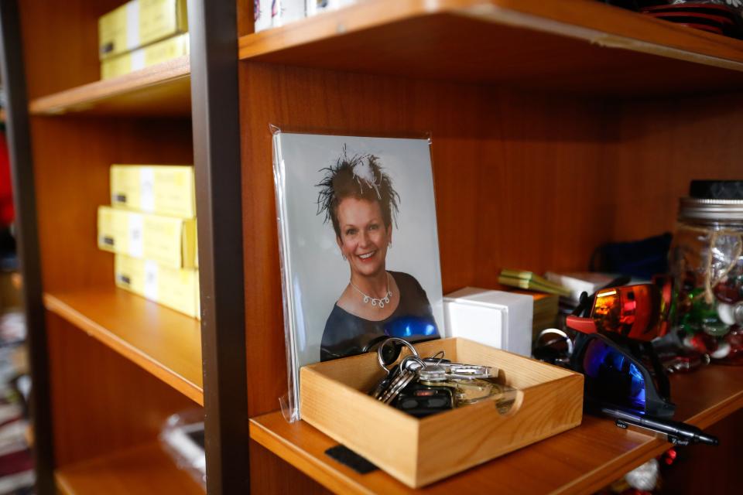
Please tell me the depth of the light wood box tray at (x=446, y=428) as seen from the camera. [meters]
~0.558 m.
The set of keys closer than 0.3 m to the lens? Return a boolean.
False
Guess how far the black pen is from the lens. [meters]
~0.622 m.
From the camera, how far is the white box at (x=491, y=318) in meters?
~0.724 m.
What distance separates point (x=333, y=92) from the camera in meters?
~0.692 m.
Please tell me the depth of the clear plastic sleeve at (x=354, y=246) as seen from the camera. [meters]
~0.702 m.
